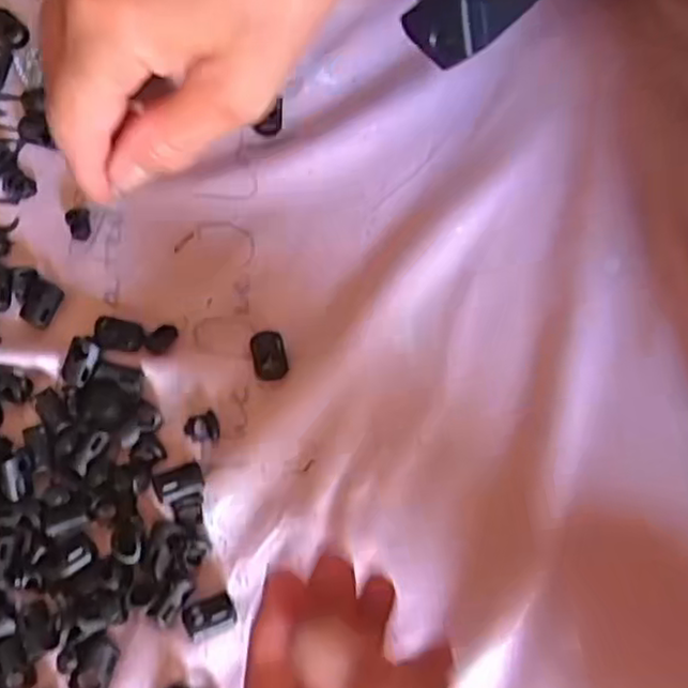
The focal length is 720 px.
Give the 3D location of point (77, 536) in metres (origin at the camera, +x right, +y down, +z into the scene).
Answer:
(-0.107, 0.077, 0.286)

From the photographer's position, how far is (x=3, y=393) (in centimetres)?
29.5

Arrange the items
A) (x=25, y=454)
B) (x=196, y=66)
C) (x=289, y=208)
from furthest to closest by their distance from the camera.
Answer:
(x=289, y=208) → (x=25, y=454) → (x=196, y=66)

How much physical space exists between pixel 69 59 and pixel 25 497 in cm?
17.1

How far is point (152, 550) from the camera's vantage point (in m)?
0.277

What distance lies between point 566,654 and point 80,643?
18.6 cm

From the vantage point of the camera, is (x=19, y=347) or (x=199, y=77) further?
(x=19, y=347)

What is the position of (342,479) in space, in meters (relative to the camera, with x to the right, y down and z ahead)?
(-0.001, 0.056, 0.301)

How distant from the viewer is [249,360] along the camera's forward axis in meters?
0.311

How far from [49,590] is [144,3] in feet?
0.708

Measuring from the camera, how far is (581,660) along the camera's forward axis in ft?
0.954

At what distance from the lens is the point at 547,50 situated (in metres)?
0.350

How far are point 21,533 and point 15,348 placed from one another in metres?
0.077

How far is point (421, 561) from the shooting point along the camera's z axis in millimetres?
292

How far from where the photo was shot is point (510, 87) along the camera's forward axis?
0.349 metres

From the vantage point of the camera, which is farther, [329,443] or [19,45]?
[19,45]

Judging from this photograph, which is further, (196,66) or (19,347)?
(19,347)

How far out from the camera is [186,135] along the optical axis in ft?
0.789

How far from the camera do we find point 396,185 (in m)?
0.335

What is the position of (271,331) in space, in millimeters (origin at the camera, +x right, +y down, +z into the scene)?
(-32, -6, 311)

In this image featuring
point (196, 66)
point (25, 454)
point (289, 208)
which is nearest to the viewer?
point (196, 66)

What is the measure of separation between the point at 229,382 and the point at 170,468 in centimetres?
4.3

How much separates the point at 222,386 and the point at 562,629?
166 mm
